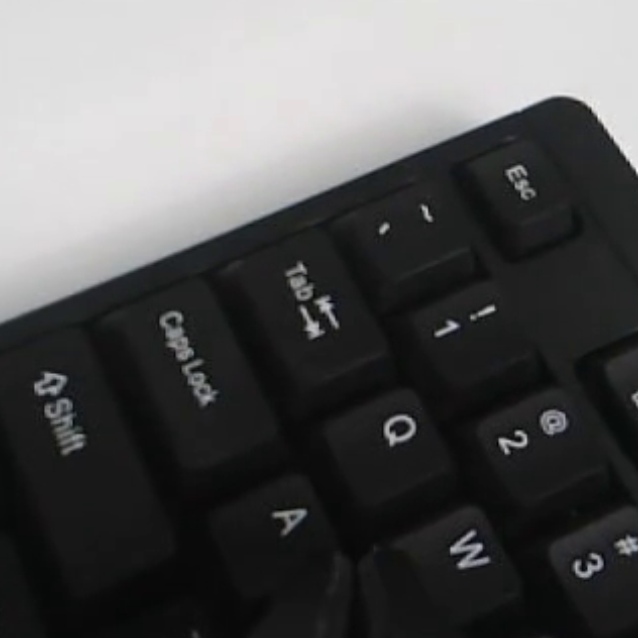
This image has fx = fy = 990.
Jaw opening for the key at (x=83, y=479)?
The key at (x=83, y=479) has a width of 0.016 meters.
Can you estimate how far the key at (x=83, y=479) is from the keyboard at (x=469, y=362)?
Between the keyboard at (x=469, y=362) and the key at (x=83, y=479), the distance is 0.055 meters.
